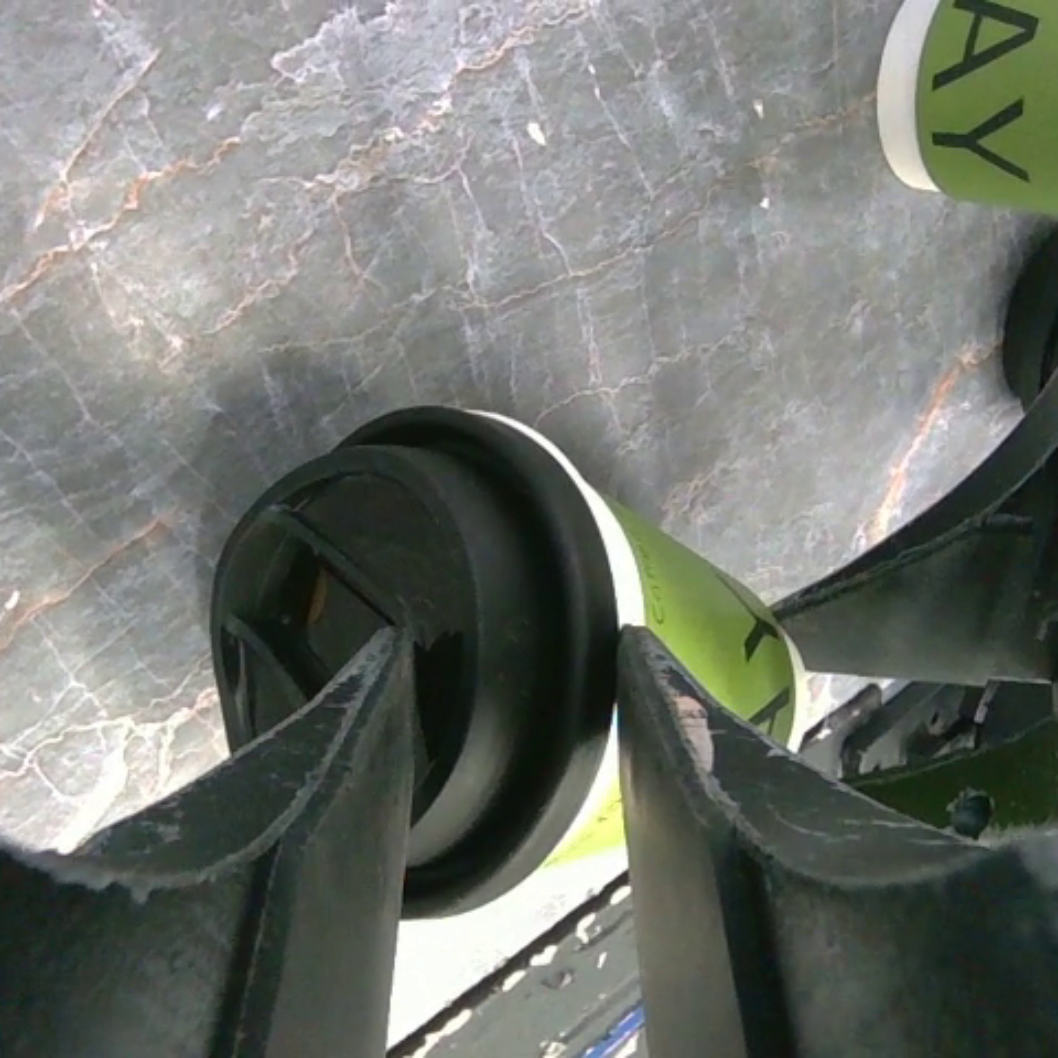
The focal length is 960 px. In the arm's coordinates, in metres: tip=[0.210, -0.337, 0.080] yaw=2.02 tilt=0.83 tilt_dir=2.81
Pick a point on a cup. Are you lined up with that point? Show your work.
Cup: pixel (1037, 89)
Going straight down, the gripper lands at: (516, 651)
Error right in the image ~ 0.176 m
Error up in the image ~ 0.093 m
Image right, in the arm's axes = (cos(yaw), sin(yaw)) = (cos(2.02), sin(2.02)) = (-0.434, 0.901)
Image up, in the arm's axes = (-sin(yaw), cos(yaw)) = (-0.901, -0.434)
Move = error right * image right + error up * image up = 0.176 * (-0.434, 0.901) + 0.093 * (-0.901, -0.434) = (-0.160, 0.118) m
New position = tip + move = (0.210, -0.337) + (-0.160, 0.118) = (0.050, -0.219) m
Length of the move = sqrt((-0.160)**2 + 0.118**2) = 0.199 m
Lined up (within 0.02 m)? 0.199 >= 0.02, so no
